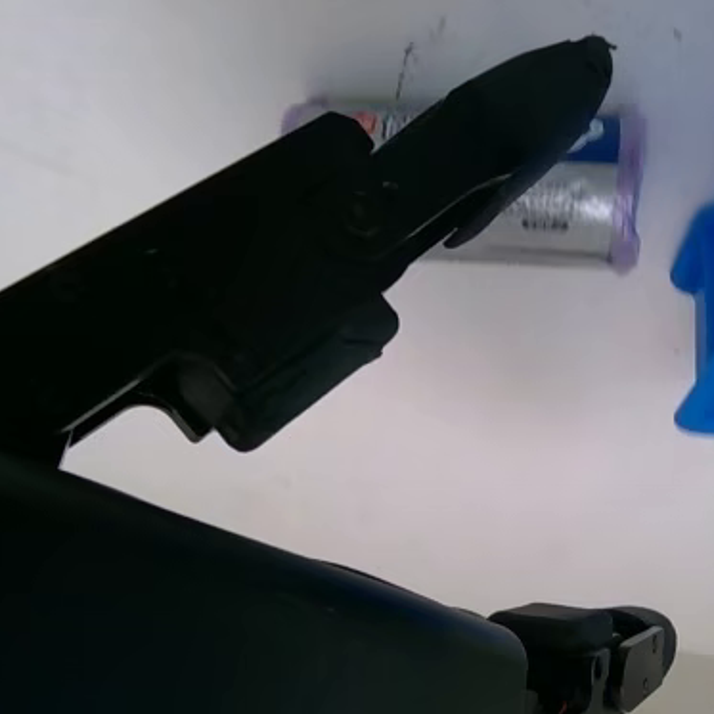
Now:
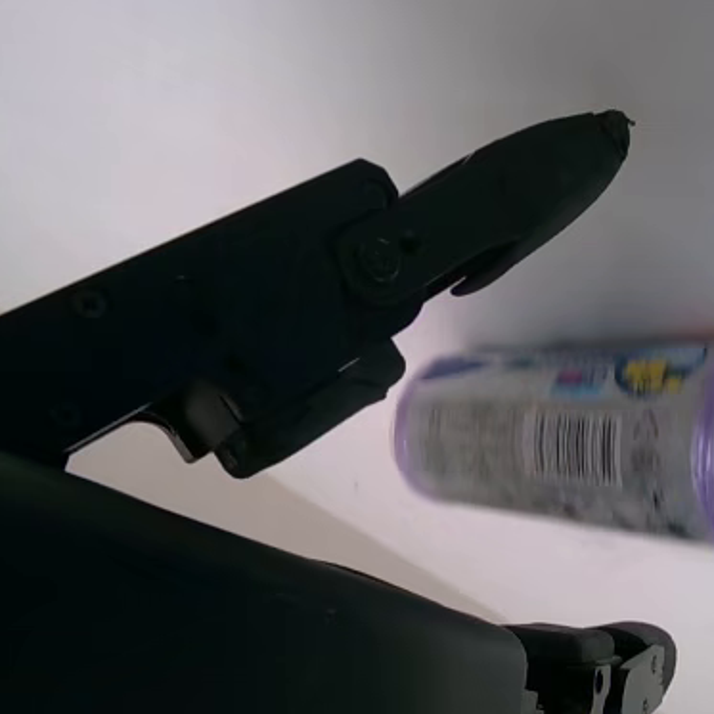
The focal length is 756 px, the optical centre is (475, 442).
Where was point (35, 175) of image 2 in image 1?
[140, 460]
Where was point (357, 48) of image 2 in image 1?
[402, 382]
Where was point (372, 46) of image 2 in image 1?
[410, 381]
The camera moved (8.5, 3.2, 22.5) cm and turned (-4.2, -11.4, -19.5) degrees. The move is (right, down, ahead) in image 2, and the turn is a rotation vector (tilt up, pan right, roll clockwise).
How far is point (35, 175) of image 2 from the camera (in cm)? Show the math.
Same point in image 1: (140, 460)
Lens distortion: small
Without the rotation = (140, 460) rotated by (4.2, 11.4, 19.5) degrees = (325, 324)
Parallax in x = 325 - 35 = 290 px
Pixels from centre = 325 - 475 = -150 px
Depth = (focal length * move right - pixels from centre * move ahead) / parallax = (756 * 8.5 - (-150) * 22.5) / 290 = (6426 - (-3375)) / 290 = 9801 / 290 = 33.8 cm
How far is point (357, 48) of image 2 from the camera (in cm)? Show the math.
Same point in image 1: (402, 382)
Lens distortion: small
Without the rotation = (402, 382) rotated by (4.2, 11.4, 19.5) degrees = (584, 331)
Parallax in y = 331 - 48 = 283 px
Pixels from centre = 331 - 442 = -111 px
Depth = (focal length * move down - pixels from centre * move ahead) / parallax = (756 * 3.2 - (-111) * 22.5) / 283 = (2419.2 - (-2497.5)) / 283 = 4916.7 / 283 = 17.4 cm
